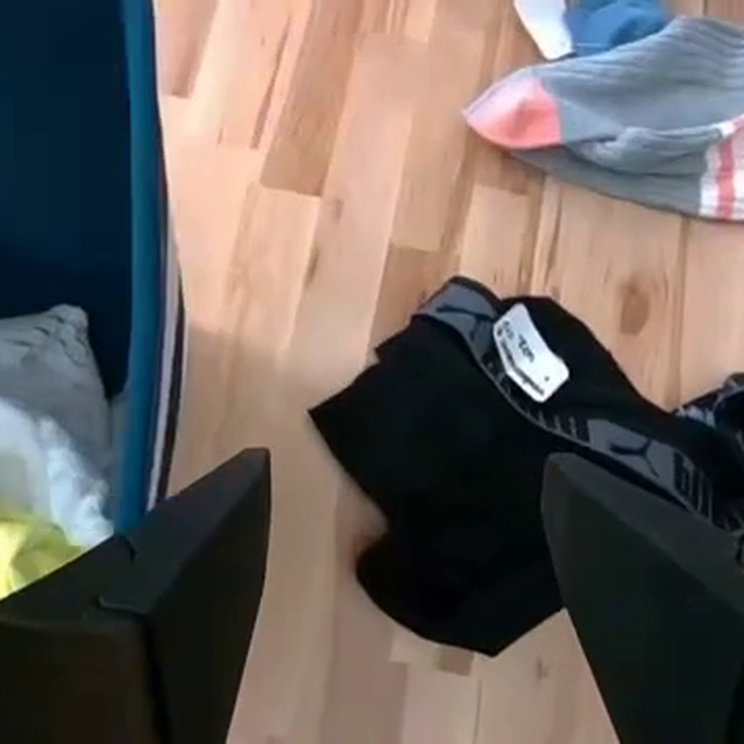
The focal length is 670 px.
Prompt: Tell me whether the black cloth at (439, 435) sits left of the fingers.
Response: nope

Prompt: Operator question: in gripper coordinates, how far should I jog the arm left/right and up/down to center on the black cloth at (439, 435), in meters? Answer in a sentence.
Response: Aligning the claw with the black cloth at (439, 435) in the gripper's own frame takes 0.036 m to the right and 0.094 m down.

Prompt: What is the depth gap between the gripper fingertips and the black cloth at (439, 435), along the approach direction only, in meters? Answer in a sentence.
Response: Along where the gripper points, the separation between its tips and the black cloth at (439, 435) is 0.227 m.

